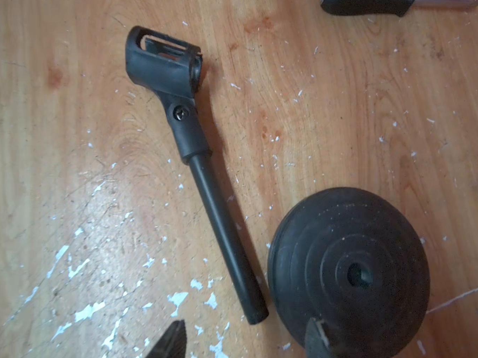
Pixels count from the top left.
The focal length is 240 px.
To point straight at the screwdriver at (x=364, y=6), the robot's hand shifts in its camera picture up.
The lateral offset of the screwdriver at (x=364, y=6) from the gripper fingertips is 10 centimeters to the right.
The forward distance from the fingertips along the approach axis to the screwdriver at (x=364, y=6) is 19 centimeters.
